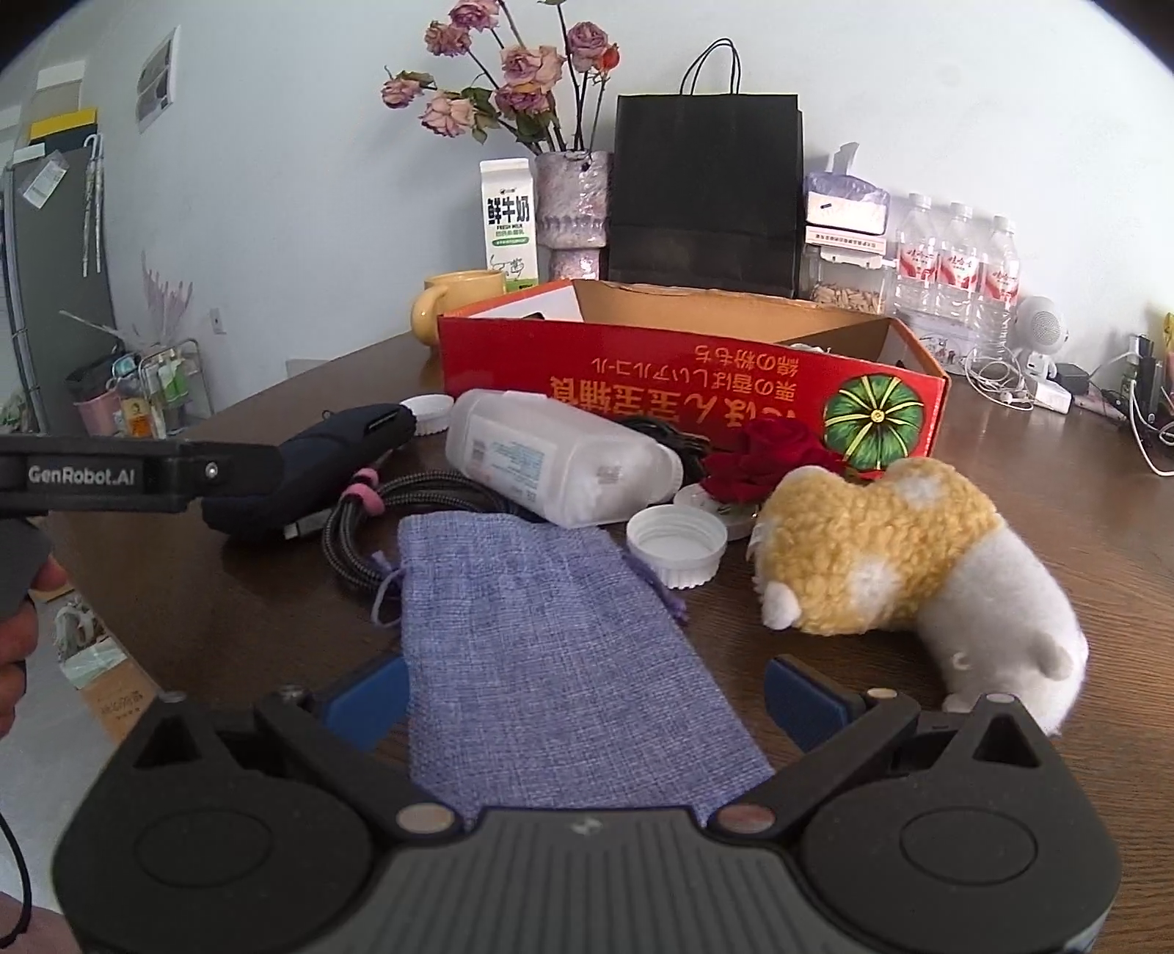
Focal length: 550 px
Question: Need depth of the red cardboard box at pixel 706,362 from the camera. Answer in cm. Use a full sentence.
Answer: Relative to the camera, the red cardboard box at pixel 706,362 sits at a depth of 29 centimetres.

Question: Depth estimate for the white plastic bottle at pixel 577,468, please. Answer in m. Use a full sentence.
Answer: From where the picture was taken, the white plastic bottle at pixel 577,468 is about 0.22 metres away.

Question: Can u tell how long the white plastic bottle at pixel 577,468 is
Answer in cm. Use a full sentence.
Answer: The physical length of the white plastic bottle at pixel 577,468 comes to roughly 10 centimetres.

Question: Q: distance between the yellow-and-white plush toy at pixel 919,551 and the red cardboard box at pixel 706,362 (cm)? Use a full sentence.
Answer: The 3D distance between the yellow-and-white plush toy at pixel 919,551 and the red cardboard box at pixel 706,362 comes to 17 centimetres.

